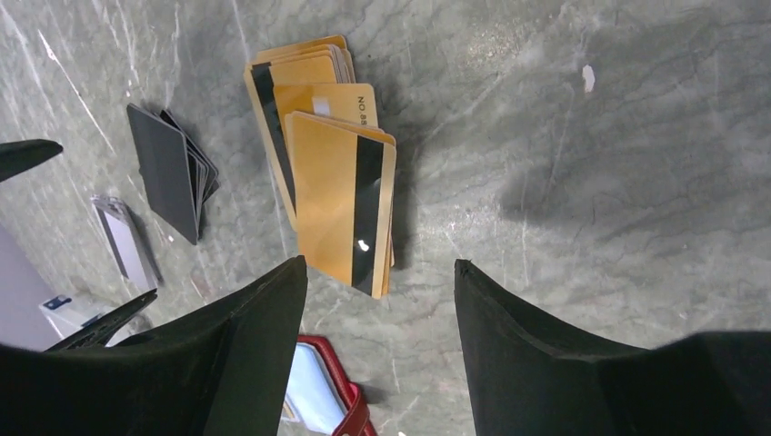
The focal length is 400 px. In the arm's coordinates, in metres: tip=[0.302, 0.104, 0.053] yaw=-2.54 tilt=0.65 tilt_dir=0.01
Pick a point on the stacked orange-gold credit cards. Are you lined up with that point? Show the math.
Stacked orange-gold credit cards: at (327, 191)
Spot straight below the gripper: (430, 216)
Gap right in the image ≈ -0.045 m
Gap up in the image ≈ 0.009 m
Image right, in the arm's axes = (cos(yaw), sin(yaw)) = (cos(-2.54), sin(-2.54)) = (-0.824, -0.566)
Image up, in the arm's axes = (-sin(yaw), cos(yaw)) = (0.566, -0.824)
Move = gap right · image right + gap up · image up = -0.045 · (-0.824, -0.566) + 0.009 · (0.566, -0.824) = (0.042, 0.018) m
Target = tip + move = (0.302, 0.104) + (0.042, 0.018) = (0.344, 0.122) m
Length of the move = √(0.042² + 0.018²) = 0.046 m
Lined up (within 0.02 m)? 0.046 ≥ 0.02, so no
